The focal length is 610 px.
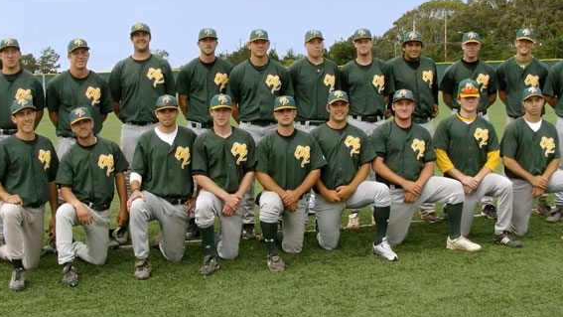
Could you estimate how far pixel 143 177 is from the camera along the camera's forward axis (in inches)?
222

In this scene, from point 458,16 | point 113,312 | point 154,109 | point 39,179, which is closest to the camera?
point 113,312

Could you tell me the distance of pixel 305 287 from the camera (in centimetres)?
487

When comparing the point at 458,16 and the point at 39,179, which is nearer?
the point at 39,179

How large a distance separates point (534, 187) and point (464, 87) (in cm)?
124

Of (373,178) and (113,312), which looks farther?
(373,178)

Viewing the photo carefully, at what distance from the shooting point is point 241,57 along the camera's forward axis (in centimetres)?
4227

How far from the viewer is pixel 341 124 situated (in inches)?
236

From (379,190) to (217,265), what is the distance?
171cm

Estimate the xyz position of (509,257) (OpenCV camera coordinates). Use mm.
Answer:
(2066, 899, 5566)

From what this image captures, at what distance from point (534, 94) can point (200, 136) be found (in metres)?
3.49

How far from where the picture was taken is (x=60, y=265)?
5.54m

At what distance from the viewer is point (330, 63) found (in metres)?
6.80

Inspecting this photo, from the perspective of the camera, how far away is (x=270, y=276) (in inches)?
203

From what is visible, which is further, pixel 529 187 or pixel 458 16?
pixel 458 16

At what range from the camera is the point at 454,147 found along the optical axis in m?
6.22

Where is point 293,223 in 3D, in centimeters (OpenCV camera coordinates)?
(11, 62, 584)

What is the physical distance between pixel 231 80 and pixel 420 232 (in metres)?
2.63

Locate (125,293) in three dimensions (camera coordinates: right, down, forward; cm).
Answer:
(-124, 108, 478)

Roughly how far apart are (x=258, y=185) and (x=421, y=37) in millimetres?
4186

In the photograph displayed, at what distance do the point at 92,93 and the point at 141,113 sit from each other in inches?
21.1

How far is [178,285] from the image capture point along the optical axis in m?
4.97

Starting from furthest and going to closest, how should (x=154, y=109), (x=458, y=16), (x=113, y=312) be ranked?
(x=458, y=16)
(x=154, y=109)
(x=113, y=312)
